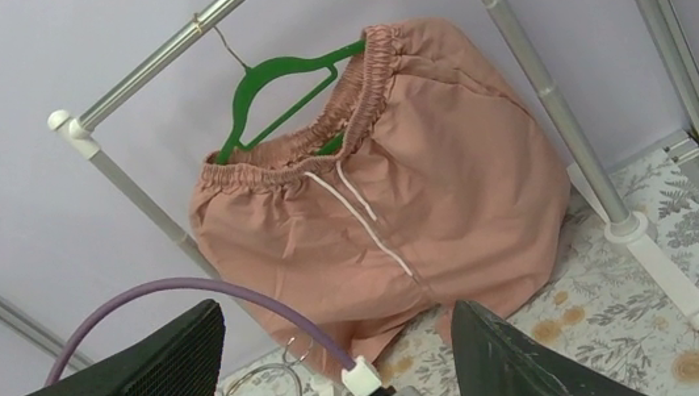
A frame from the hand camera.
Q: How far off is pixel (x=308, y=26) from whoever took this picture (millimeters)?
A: 771 mm.
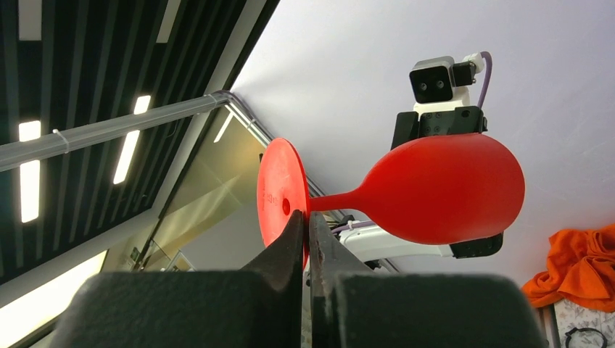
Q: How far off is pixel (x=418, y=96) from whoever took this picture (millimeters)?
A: 347 mm.
